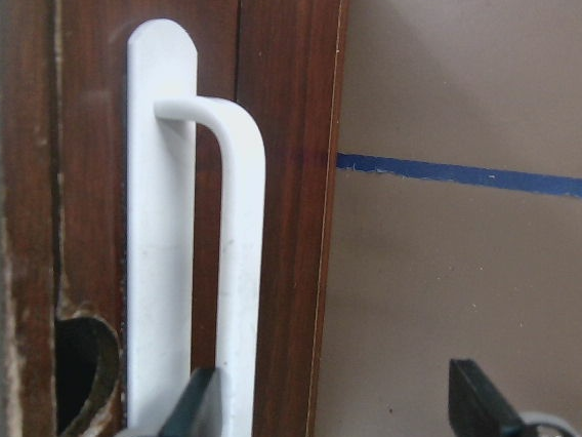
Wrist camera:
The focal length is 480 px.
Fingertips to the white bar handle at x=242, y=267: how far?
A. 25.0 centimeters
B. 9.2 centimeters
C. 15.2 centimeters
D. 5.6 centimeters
D. 5.6 centimeters
